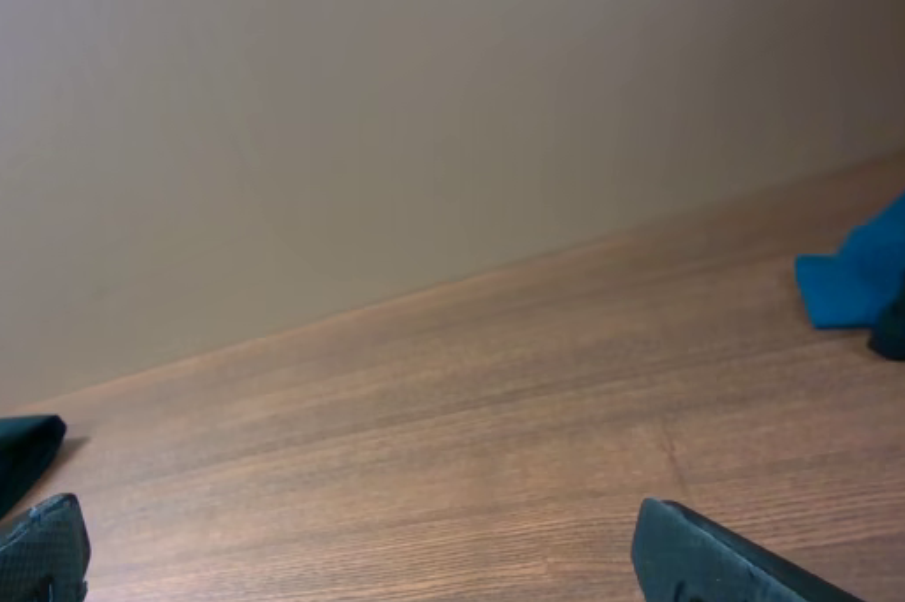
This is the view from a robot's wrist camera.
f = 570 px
Distance from the claw tips to the royal blue garment near column 849, row 282 is estimated at 17 inches.
